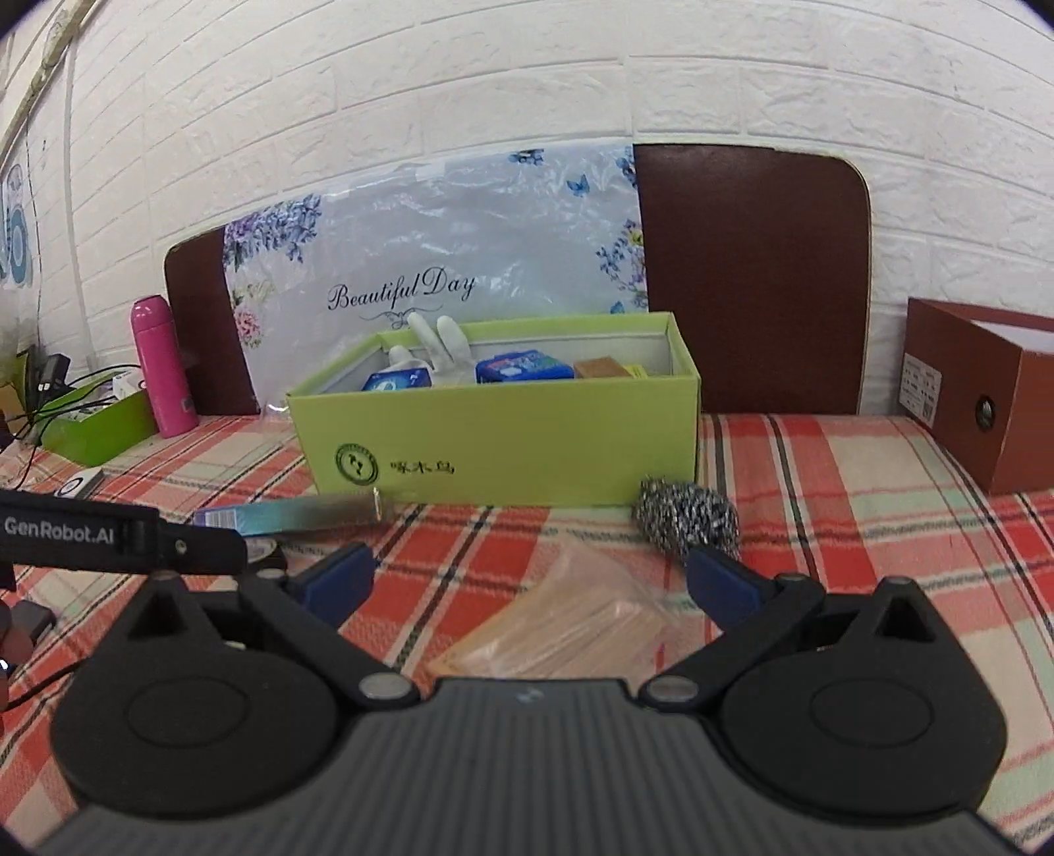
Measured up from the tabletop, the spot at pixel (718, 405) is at 0.0 inches.
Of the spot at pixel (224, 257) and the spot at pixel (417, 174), the spot at pixel (417, 174) is higher.
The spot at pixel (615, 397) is 3.0 inches above the tabletop.
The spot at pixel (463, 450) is 1.7 inches above the tabletop.
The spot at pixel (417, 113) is 11.7 inches above the tabletop.
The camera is 7.4 inches above the tabletop.
